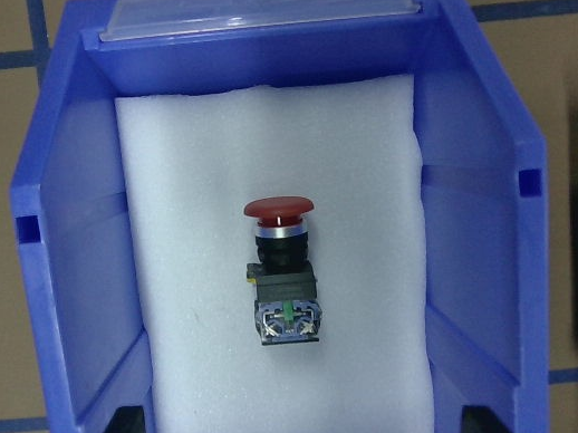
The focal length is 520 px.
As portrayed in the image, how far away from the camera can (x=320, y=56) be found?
0.277 metres

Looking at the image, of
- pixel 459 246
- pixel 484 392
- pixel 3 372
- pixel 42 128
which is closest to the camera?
pixel 42 128

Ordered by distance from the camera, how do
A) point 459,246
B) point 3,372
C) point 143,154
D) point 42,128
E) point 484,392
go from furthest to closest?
point 3,372, point 143,154, point 459,246, point 484,392, point 42,128

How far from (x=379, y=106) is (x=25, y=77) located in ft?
0.707

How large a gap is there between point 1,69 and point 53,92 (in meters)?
0.122

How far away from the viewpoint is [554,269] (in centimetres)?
34.7

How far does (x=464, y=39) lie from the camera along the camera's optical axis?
23.5 cm

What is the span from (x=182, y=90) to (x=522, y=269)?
198mm

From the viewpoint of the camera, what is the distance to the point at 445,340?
11.08 inches

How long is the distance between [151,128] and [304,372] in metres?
0.171

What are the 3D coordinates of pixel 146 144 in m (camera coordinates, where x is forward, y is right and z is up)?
(0.293, -0.081, 0.041)

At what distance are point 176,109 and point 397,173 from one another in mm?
132

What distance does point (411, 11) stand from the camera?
25.8 cm

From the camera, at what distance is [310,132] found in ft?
0.979

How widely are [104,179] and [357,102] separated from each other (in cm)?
14.5

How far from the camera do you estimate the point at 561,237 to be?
1.130 feet

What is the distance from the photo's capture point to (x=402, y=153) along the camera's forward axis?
0.301 m

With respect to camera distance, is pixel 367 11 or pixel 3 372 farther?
pixel 3 372

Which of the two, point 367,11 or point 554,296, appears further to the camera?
point 554,296

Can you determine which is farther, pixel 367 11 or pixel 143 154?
pixel 143 154

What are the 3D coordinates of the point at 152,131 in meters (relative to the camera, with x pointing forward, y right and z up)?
(0.293, -0.078, 0.049)

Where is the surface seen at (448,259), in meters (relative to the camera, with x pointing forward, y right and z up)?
(0.273, 0.083, -0.023)

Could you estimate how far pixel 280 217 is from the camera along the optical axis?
0.902 feet
